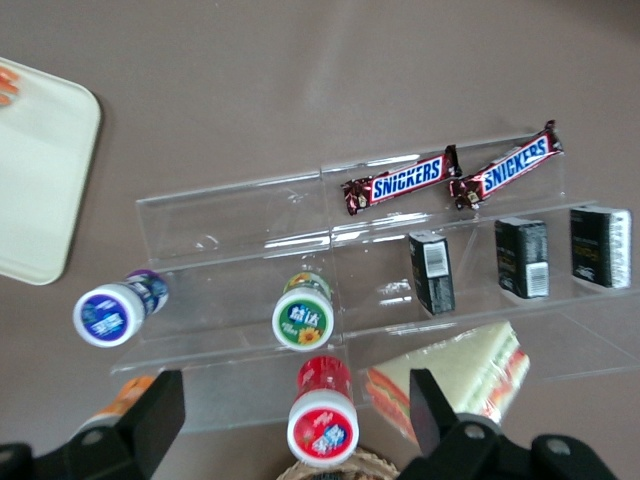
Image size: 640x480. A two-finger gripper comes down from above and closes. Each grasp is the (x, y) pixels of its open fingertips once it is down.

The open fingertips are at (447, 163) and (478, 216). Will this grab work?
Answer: No

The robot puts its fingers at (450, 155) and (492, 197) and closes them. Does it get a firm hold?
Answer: No

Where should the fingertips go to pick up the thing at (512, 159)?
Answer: [[488, 150], [509, 186]]

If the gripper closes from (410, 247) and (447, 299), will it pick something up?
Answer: No

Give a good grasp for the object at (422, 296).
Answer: [[404, 275], [453, 265]]

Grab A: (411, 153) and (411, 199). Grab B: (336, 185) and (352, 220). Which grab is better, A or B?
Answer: A

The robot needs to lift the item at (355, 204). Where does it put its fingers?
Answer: [[392, 159], [405, 201]]

